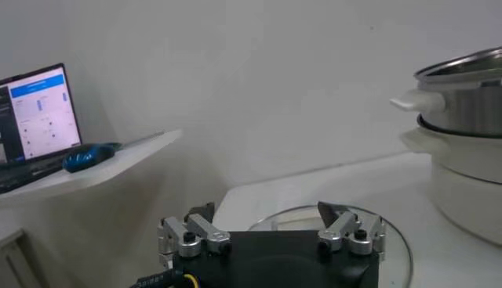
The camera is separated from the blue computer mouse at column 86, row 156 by forty-three centimetres.
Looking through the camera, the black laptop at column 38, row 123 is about seventy-two centimetres away.
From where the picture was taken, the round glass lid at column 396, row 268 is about thirty-three centimetres away.
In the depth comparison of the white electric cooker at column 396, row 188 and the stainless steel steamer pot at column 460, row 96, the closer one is the stainless steel steamer pot.
